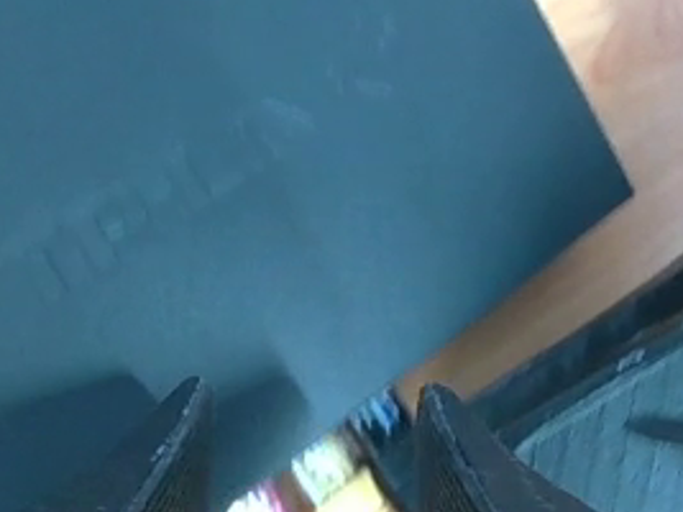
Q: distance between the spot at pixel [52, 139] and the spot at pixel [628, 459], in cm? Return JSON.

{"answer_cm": 10.7}

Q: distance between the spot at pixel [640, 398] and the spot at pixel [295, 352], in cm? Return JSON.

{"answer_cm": 5.8}

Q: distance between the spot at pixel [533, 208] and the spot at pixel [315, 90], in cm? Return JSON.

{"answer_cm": 5.0}

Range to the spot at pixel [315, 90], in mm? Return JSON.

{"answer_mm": 177}

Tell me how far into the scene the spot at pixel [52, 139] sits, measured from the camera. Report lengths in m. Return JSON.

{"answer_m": 0.157}

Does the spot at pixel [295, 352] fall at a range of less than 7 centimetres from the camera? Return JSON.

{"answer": false}

